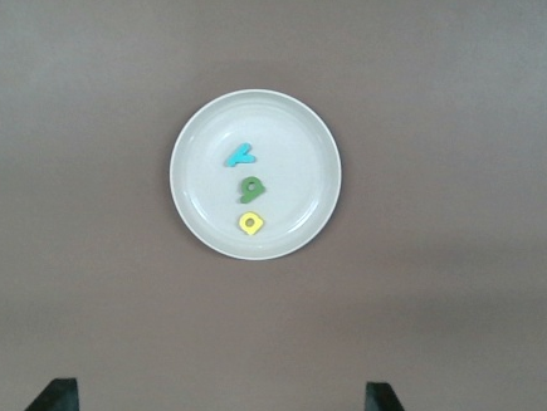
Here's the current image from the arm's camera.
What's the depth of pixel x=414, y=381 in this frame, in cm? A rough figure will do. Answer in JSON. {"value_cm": 64}
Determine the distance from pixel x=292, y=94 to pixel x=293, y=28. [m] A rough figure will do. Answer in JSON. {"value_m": 0.08}
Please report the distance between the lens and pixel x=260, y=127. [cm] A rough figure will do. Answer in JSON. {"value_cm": 57}
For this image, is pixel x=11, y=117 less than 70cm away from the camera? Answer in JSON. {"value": true}
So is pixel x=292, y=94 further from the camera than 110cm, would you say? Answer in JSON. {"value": false}
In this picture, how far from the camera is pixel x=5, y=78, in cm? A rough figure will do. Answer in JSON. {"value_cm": 56}
